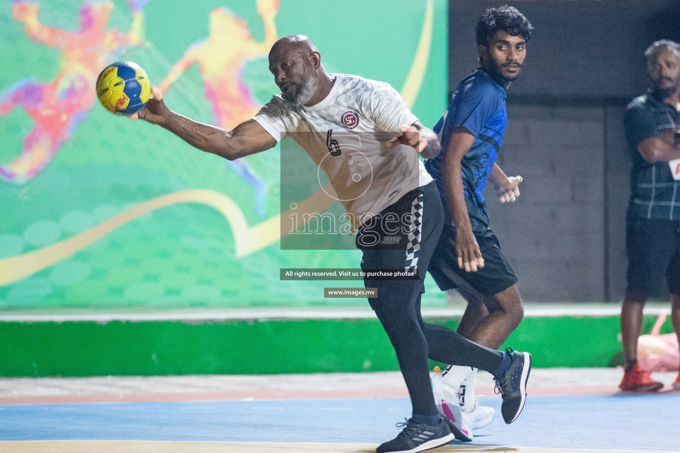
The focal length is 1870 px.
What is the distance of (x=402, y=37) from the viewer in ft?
56.0

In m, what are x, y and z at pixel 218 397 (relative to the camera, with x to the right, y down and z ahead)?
(-0.76, 1.06, 11.60)

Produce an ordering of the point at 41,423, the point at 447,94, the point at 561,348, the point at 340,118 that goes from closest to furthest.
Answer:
the point at 340,118
the point at 41,423
the point at 561,348
the point at 447,94

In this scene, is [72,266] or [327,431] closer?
[327,431]

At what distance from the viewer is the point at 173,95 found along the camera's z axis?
16.5m

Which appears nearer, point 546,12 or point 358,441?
point 358,441

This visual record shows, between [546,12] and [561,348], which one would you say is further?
[546,12]

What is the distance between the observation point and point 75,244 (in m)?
16.1

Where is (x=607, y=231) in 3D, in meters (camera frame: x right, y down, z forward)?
(2.76, 0.05, 19.22)

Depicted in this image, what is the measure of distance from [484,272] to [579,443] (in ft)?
2.73

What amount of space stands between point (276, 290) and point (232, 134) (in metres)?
8.93

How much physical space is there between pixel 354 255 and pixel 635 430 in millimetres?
8112

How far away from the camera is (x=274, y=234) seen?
16.5m

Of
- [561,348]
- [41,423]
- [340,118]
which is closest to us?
[340,118]

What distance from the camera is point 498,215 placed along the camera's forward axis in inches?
742

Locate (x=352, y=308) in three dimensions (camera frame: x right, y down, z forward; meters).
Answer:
(0.10, 0.69, 15.58)

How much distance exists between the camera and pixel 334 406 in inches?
421

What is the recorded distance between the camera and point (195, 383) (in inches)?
513

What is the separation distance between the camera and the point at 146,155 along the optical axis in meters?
16.3

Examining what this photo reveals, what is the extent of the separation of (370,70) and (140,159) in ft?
7.44

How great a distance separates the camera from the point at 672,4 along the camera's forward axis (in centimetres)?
1916

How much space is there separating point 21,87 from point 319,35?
2.76 metres

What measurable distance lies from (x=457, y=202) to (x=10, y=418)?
10.1 ft
